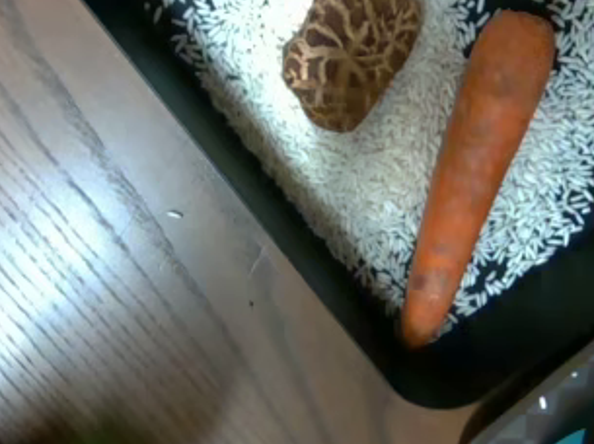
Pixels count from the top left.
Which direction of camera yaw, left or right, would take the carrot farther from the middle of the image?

left

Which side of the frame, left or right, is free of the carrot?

left

